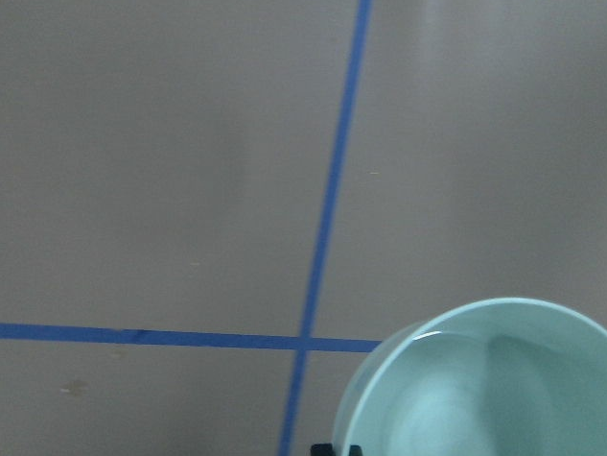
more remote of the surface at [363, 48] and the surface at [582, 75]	the surface at [582, 75]
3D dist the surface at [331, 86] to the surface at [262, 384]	22.9 cm
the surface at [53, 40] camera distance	27.6 cm
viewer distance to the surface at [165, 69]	29.6 cm
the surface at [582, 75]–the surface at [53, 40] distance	42.2 cm
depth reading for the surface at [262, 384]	33.7 cm
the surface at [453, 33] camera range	35.5 cm
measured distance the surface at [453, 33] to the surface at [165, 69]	22.5 cm
